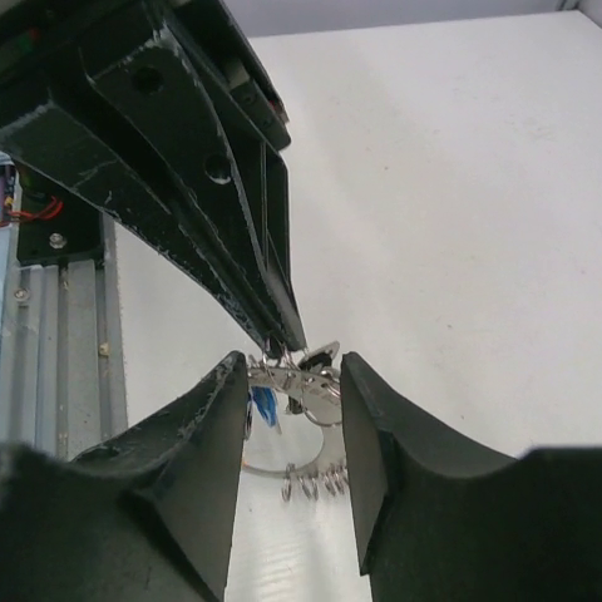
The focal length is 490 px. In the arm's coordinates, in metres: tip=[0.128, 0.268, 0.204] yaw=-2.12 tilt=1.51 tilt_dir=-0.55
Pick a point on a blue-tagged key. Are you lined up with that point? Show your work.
Blue-tagged key: pixel (262, 395)
Where the gripper would land if it went straight down: (285, 513)
Error right in the image ≈ -0.012 m
Error up in the image ≈ 0.015 m
Image right, in the arm's axes = (cos(yaw), sin(yaw)) = (cos(-2.12), sin(-2.12)) = (-0.522, -0.853)
Image up, in the arm's axes = (-sin(yaw), cos(yaw)) = (0.853, -0.522)
Move = error right × image right + error up × image up = -0.012 × (-0.522, -0.853) + 0.015 × (0.853, -0.522) = (0.019, 0.002) m
Goal = tip + move = (0.128, 0.268) + (0.019, 0.002) = (0.147, 0.270) m
Distance to move = √(0.019² + 0.002²) = 0.019 m
Lined up (within 0.02 m)? 0.019 < 0.02, so yes
